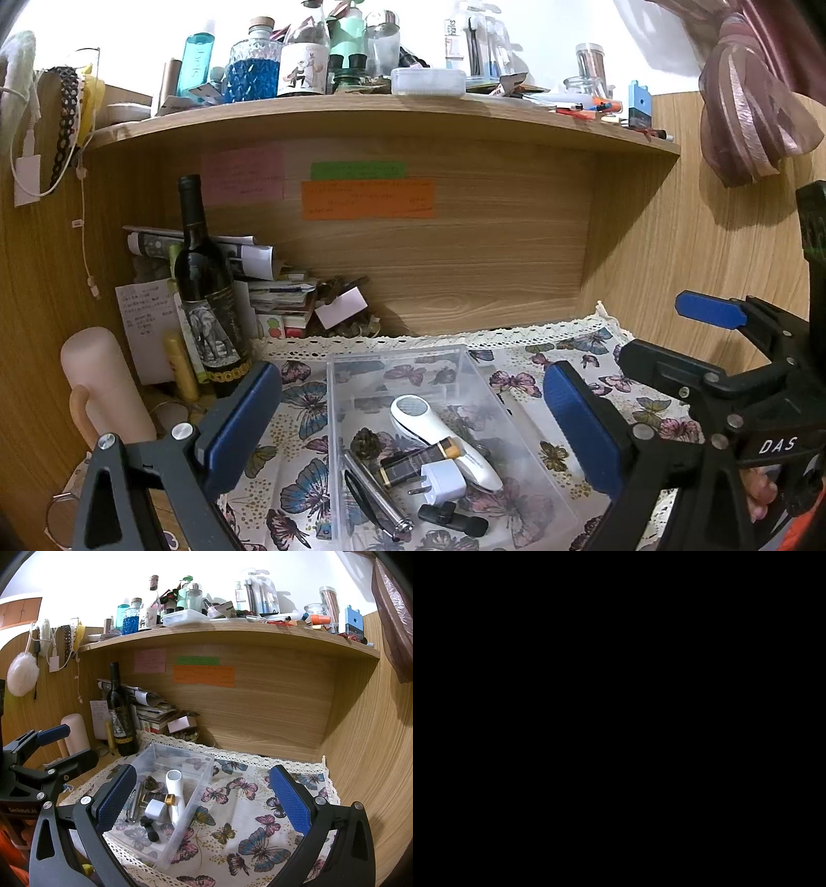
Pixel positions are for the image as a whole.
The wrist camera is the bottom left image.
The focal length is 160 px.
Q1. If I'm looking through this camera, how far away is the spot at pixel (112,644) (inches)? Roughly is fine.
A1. It's roughly 13 in from the lens.

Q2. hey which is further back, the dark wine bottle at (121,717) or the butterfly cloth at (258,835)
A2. It would be the dark wine bottle.

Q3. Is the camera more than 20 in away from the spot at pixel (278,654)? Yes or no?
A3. No

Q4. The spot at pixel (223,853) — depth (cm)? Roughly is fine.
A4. Estimated at 20 cm.

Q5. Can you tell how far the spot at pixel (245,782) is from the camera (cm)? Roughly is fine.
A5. Roughly 37 cm.

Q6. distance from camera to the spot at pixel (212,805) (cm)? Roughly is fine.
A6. 30 cm from the camera.

